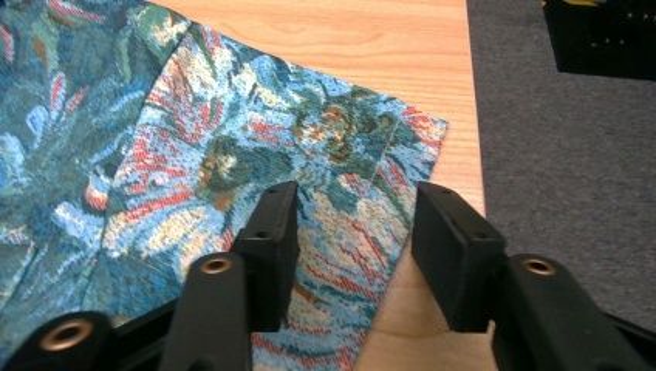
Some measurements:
> Compare the surface at (220, 47) with the surface at (300, 238): which one is closer to the camera? Answer in a sentence.
Pretty sure it's the surface at (300, 238).
> What depth would a depth sensor at the camera report for the surface at (430, 159)? Tell me briefly.
Roughly 124 mm from the viewpoint.
> How long would a straight line from the surface at (58, 238) to the surface at (300, 238) be? Tell me briefly.
About 83 mm, straight-line.
> I'd like to know the distance between the surface at (543, 308) and the surface at (522, 138). Tell me briefly.
About 956 mm apart.
> Which object, the surface at (543, 308) or the surface at (522, 138), has more distance to the camera? Answer in a sentence.
The surface at (522, 138) is further away.
> Estimate depth: the surface at (277, 339). Tell me briefly.
98 mm.
> Given 200 mm, is the surface at (58, 238) nearer the camera than that?
yes
> Can you estimate how far the surface at (220, 47) is from the surface at (277, 339)? Tell me briefly.
approx 122 mm
